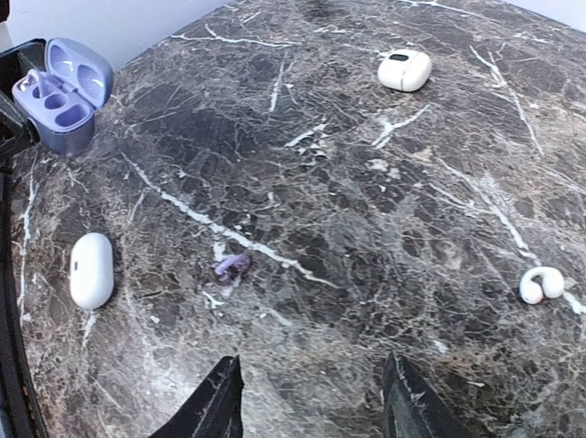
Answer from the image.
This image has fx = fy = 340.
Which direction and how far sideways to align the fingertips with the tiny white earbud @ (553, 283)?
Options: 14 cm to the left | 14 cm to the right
14 cm to the right
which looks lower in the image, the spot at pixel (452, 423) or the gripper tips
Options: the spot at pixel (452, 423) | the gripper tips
the spot at pixel (452, 423)
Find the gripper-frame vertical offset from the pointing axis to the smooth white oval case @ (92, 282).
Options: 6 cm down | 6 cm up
6 cm down
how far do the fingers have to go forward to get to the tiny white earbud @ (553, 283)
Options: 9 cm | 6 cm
6 cm
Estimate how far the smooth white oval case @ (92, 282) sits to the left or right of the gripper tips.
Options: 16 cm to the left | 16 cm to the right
16 cm to the left
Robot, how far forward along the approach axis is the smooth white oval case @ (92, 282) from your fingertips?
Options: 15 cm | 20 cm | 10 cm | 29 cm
10 cm
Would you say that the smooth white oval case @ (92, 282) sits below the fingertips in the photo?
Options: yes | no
no
